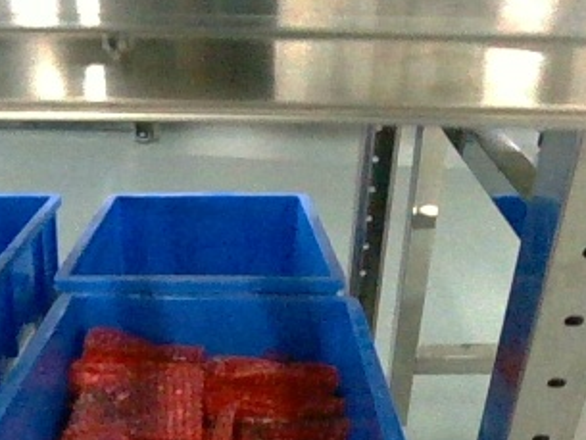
Is the rack post at (567, 371) nearer to the camera than the spot at pixel (373, 279), or the other way round?
the rack post at (567, 371)
Who is nearer to the camera, the spot at pixel (33, 241) or the spot at pixel (569, 325)?
the spot at pixel (569, 325)
How far back from the lens is the spot at pixel (175, 414)?
75.8 centimeters
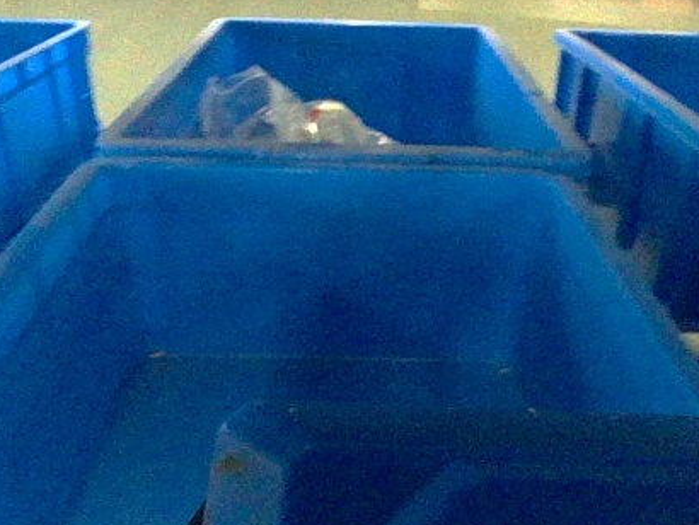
Is the empty blue bin at (57, 338) nearer to the camera than the spot at pixel (302, 391), or the other way round?
the empty blue bin at (57, 338)
Who is nearer to the camera, the spot at pixel (476, 392) or the spot at pixel (657, 227)?
the spot at pixel (476, 392)
How far back from the lens is the spot at pixel (341, 367)?
51.4 centimeters
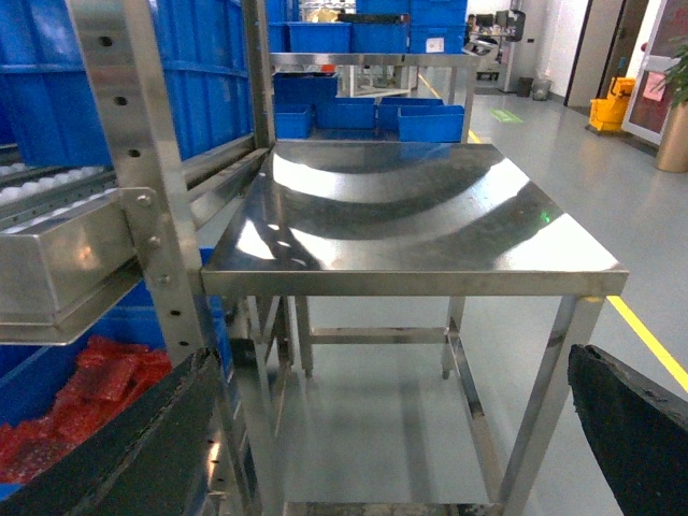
Is the spot at pixel (116, 390) nearer to the camera than the steel table at (430, 215), or the other way round?
the steel table at (430, 215)
Who is nearer to the camera, the spot at pixel (309, 405) or the spot at pixel (163, 25)?
the spot at pixel (163, 25)
How far back from the lens is the spot at pixel (342, 198)?
76.2 centimeters
